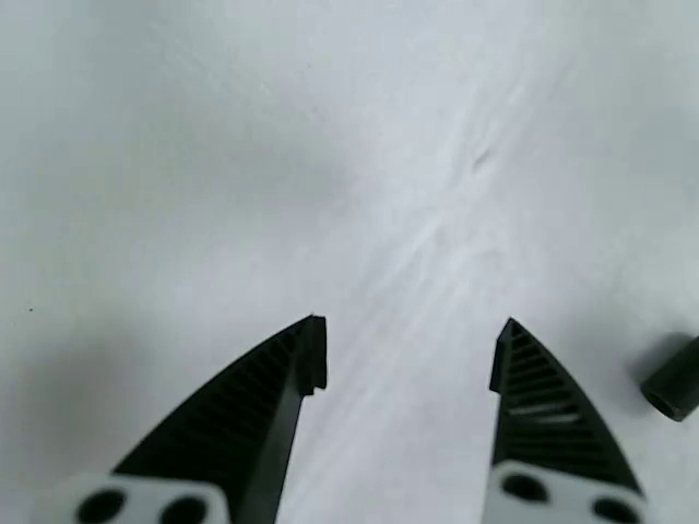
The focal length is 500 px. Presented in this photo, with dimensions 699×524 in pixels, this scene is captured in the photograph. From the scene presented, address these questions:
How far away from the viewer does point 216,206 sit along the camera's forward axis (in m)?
0.193

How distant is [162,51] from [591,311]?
7.73 inches

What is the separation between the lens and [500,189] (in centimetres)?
19.6

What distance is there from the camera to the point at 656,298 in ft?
0.643

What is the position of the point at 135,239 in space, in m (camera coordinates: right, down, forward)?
(-0.079, -0.007, 0.192)

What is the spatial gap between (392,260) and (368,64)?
0.078m

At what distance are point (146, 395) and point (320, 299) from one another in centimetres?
7.6

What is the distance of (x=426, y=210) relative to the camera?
0.640ft

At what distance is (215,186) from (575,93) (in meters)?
0.147

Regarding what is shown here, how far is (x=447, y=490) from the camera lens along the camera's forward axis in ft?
0.629

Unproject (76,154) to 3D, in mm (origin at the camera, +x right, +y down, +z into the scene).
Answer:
(-102, -40, 192)

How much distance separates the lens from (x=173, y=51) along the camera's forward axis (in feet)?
0.638

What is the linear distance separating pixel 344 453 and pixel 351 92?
141mm

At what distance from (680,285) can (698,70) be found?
87 mm

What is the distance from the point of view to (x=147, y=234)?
19.2 centimetres

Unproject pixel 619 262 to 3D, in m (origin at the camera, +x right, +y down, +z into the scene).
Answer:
(0.110, 0.002, 0.196)

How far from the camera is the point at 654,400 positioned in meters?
0.187

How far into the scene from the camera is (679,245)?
19.7cm
